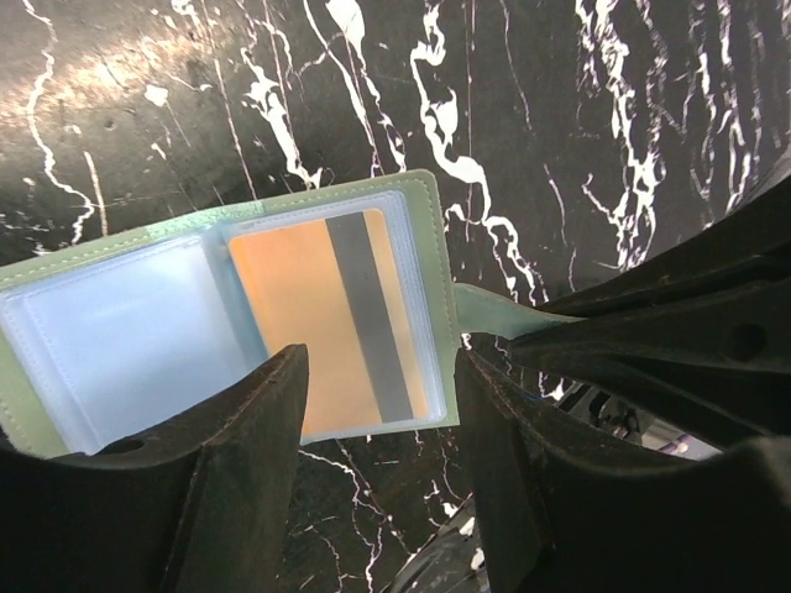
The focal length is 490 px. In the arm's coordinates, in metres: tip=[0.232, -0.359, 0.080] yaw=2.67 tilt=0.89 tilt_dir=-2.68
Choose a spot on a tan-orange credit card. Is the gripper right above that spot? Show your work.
Tan-orange credit card: at (319, 278)
Spot straight below the gripper: (341, 342)
Gap right in the picture ≈ -0.007 m
Gap up in the picture ≈ 0.023 m
Picture right, in the arm's axes = (cos(yaw), sin(yaw)) = (cos(2.67), sin(2.67)) = (-0.891, 0.454)
Picture up, in the arm's axes = (-sin(yaw), cos(yaw)) = (-0.454, -0.891)
Move = gap right · picture right + gap up · picture up = -0.007 · (-0.891, 0.454) + 0.023 · (-0.454, -0.891) = (-0.004, -0.024) m
Target = tip + move = (0.232, -0.359) + (-0.004, -0.024) = (0.228, -0.383) m
Length of the move = √((-0.004)² + (-0.024)²) = 0.024 m
Lined up (within 0.02 m)? 0.024 ≥ 0.02, so no
